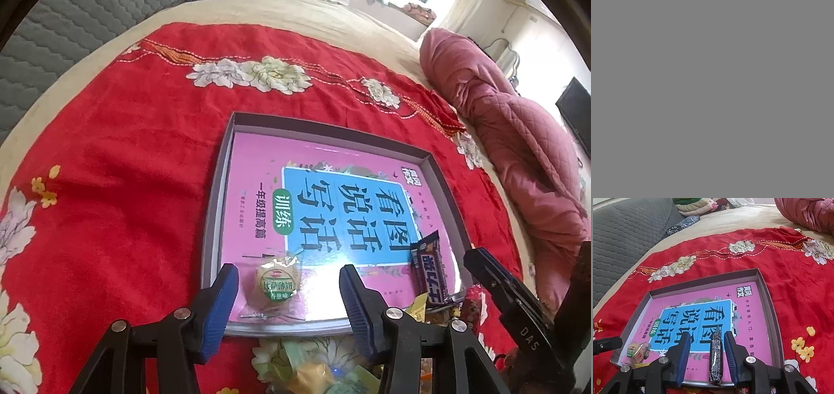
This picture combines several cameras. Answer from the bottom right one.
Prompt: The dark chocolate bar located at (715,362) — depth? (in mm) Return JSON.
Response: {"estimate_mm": 140}

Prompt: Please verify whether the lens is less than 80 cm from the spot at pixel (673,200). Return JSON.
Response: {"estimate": false}

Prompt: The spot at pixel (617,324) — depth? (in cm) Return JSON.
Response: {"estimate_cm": 30.3}

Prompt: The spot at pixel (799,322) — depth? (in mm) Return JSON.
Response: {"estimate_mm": 174}

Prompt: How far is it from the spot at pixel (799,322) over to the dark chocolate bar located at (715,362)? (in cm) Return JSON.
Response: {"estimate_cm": 14.6}

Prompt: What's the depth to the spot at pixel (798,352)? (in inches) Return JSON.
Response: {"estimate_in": 5.6}

